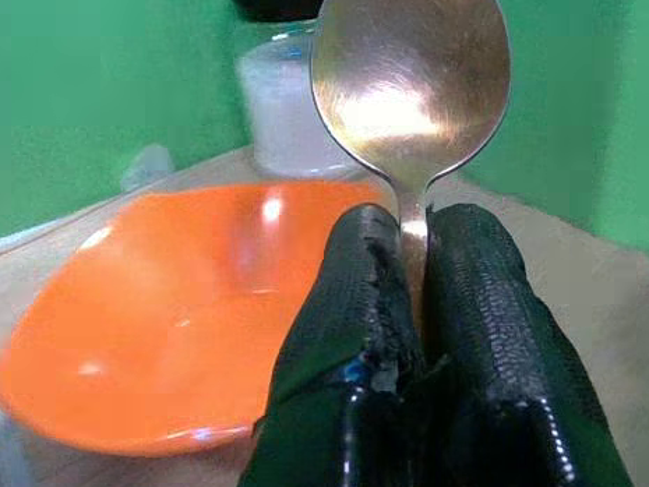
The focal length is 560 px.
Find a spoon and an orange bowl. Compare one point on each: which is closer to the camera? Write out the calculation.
Spoon: at (411, 70), depth ≈ 12.0 cm
Orange bowl: at (143, 352), depth ≈ 30.1 cm
Compare the depths: 12.0 < 30.1
Answer: spoon
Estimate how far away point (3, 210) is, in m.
0.420
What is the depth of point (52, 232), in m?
0.427
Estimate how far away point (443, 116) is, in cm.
11.9
